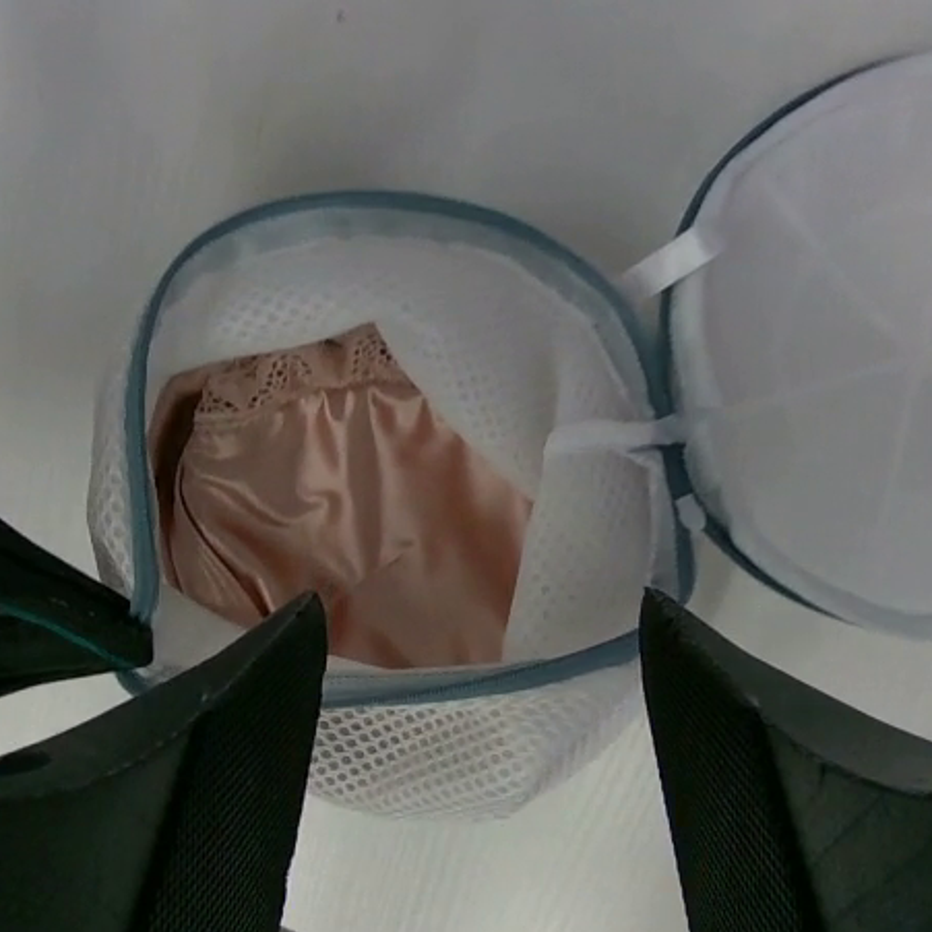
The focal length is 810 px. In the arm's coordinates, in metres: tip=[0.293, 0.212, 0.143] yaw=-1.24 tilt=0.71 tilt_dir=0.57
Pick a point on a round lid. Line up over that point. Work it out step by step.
Round lid: at (928, 352)
Spot straight below the gripper: (529, 537)
Error right in the image ≈ 0.112 m
Error up in the image ≈ 0.046 m
Image right, in the arm's axes = (cos(yaw), sin(yaw)) = (cos(-1.24), sin(-1.24)) = (0.325, -0.946)
Image up, in the arm's axes = (-sin(yaw), cos(yaw)) = (0.946, 0.325)
Move = error right × image right + error up × image up = 0.112 × (0.325, -0.946) + 0.046 × (0.946, 0.325) = (0.080, -0.091) m
New position = tip + move = (0.293, 0.212) + (0.080, -0.091) = (0.373, 0.121) m
Distance to move = √(0.080² + (-0.091)²) = 0.121 m
Lined up to begin with (within 0.02 m)? 0.121 ≥ 0.02, so no
